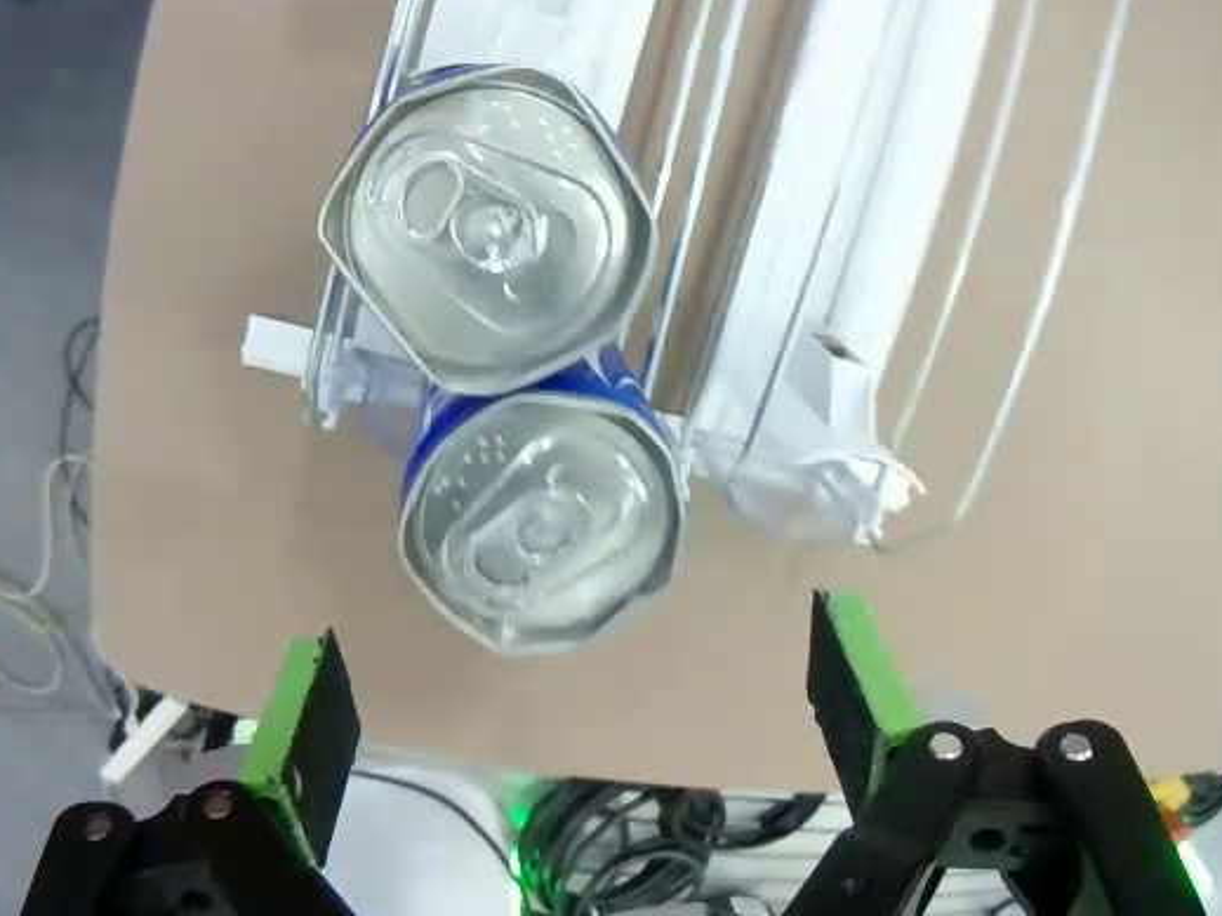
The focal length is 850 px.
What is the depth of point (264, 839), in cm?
8.9
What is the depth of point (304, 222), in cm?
26.7
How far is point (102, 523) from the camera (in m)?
0.295
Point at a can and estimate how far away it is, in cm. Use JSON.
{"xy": [483, 215], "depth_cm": 13.2}
